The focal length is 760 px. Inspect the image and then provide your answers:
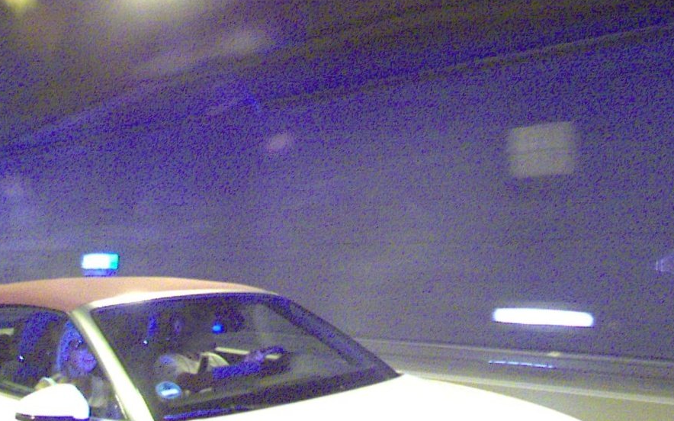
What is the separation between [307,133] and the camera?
13.3 m

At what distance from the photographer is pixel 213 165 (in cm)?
1471

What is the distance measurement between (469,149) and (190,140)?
20.3 feet

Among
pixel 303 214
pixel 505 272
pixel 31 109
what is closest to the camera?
pixel 505 272

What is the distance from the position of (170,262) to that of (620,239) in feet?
28.8

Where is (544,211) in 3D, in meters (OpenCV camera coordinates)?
(2.82, 0.03, 10.68)

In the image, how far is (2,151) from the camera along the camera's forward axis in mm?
19309

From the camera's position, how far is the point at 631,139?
1006 cm

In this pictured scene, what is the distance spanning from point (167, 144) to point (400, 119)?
5.64 metres

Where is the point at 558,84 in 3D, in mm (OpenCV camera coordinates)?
(2987, -1651, 10701)

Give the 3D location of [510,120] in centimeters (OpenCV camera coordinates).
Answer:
(244, -123, 1108)

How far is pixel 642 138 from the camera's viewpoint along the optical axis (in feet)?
32.7

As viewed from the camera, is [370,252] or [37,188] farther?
[37,188]

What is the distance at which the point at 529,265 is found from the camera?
10.7 meters

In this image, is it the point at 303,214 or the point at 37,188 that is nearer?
the point at 303,214

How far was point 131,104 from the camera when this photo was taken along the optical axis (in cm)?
1650

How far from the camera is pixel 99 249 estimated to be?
55.0 feet

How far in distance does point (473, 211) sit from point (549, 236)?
1.19m

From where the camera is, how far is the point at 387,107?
486 inches

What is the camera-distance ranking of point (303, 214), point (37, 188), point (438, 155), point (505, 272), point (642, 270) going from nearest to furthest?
1. point (642, 270)
2. point (505, 272)
3. point (438, 155)
4. point (303, 214)
5. point (37, 188)

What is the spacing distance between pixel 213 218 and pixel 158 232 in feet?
5.27

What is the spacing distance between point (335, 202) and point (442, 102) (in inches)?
95.9

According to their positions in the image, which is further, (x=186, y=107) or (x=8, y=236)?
(x=8, y=236)
